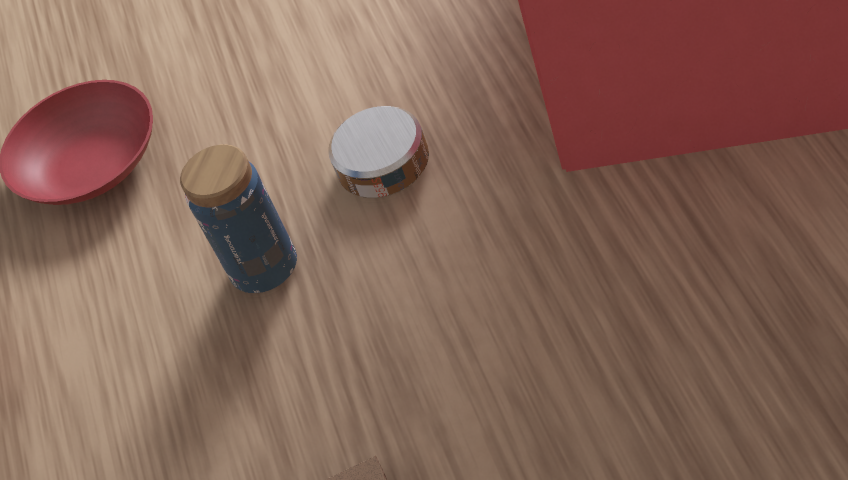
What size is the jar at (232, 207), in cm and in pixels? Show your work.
True span ≈ 13.6 cm
Edge pixels: (203, 149), (272, 288)
Span in the image = √((272 − 203)² + (288 − 149)²) = 155 px
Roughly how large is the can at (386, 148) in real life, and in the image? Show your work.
True span ≈ 8.4 cm
Edge pixels: (334, 169), (423, 134)
Span in the image = √((423 − 334)² + (169 − 134)²) = 96 px
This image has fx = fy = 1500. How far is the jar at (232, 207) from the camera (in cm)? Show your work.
Depth = focal length × true span / span in the image = 1500 × 13.6 / 155 = 131.6 cm
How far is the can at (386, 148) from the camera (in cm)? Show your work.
Depth = focal length × true span / span in the image = 1500 × 8.4 / 96 = 131.2 cm
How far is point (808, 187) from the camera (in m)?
1.21
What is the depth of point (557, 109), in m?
1.23
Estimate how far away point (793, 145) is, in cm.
124.2
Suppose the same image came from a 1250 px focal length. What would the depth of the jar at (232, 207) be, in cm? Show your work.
Depth = focal length × true span / span in the image = 1250 × 13.6 / 155 = 109.7 cm
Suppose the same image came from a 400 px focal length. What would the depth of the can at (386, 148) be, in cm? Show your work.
Depth = focal length × true span / span in the image = 400 × 8.4 / 96 = 35.0 cm
